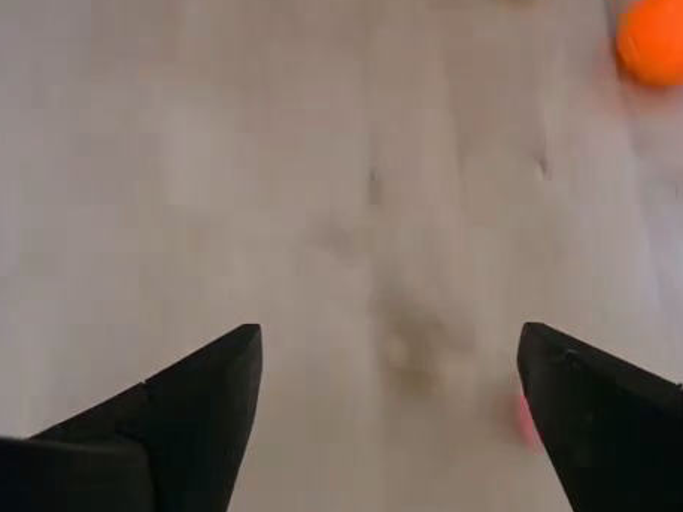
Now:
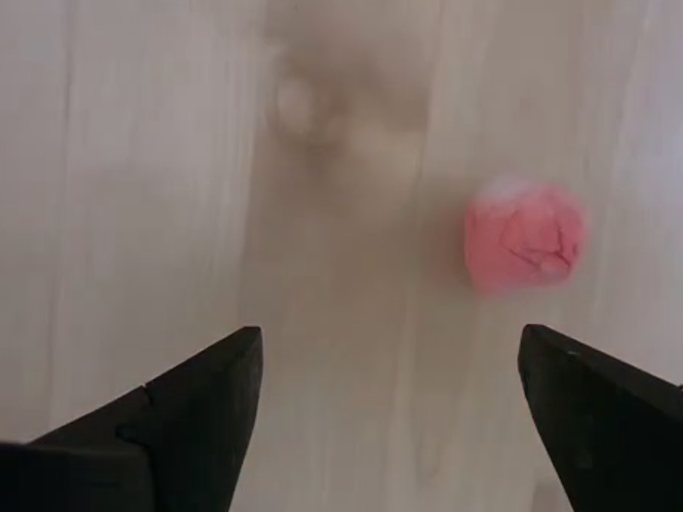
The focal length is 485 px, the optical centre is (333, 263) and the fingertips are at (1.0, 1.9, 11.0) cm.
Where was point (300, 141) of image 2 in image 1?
[404, 369]
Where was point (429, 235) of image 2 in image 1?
[490, 419]
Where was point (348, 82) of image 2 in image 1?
[425, 334]
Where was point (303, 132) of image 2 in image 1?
[404, 364]
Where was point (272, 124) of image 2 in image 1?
[386, 362]
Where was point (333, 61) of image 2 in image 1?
[412, 321]
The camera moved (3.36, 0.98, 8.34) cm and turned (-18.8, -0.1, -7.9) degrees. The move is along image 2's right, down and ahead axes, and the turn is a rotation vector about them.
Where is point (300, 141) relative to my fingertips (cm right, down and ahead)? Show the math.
In image 1: (404, 369)
Lens distortion: small
Without the rotation = (404, 369) rotated by (18.8, 0.1, 7.9) degrees = (399, 217)
Shift in x = 399 - 300 = 99 px
Pixels from centre = 399 - 333 = 66 px
Depth = (focal length * move right - pixels from centre * move ahead) / shift = (485 * 3.36 - 66 * 8.34) / 99 = (1629.6 - 550.44) / 99 = 1079.16 / 99 = 10.9 cm
Right of the camera = (x - centre x) * depth / focal length = (300 - 333) * 10.9 / 485 = -0.7 cm
Down from the camera = (y - centre y) * depth / focal length = (141 - 263) * 10.9 / 485 = -2.7 cm
From the fingertips = (right, down, depth) - fingertips = (-0.7, -2.7, 10.9) - (1.0, 1.9, 11.0) = (-1.7, -4.6, -0.1) cm
Would closing now pinch that exact spot? no
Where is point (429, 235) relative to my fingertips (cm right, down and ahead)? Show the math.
In image 1: (490, 419)
Lens distortion: small
Without the rotation = (490, 419) rotated by (18.8, 0.1, 7.9) degrees = (471, 274)
Shift in x = 471 - 429 = 42 px
Pixels from centre = 471 - 333 = 138 px
Depth = (focal length * move right - pixels from centre * move ahead) / shift = (485 * 3.36 - 138 * 8.34) / 42 = (1629.6 - 1150.92) / 42 = 478.68 / 42 = 11.4 cm
Right of the camera = (x - centre x) * depth / focal length = (429 - 333) * 11.4 / 485 = 2.3 cm
Down from the camera = (y - centre y) * depth / focal length = (235 - 263) * 11.4 / 485 = -0.7 cm
From the fingertips = (right, down, depth) - fingertips = (2.3, -0.7, 11.4) - (1.0, 1.9, 11.0) = (1.3, -2.6, 0.4) cm
Would closing now pinch that exact spot? no
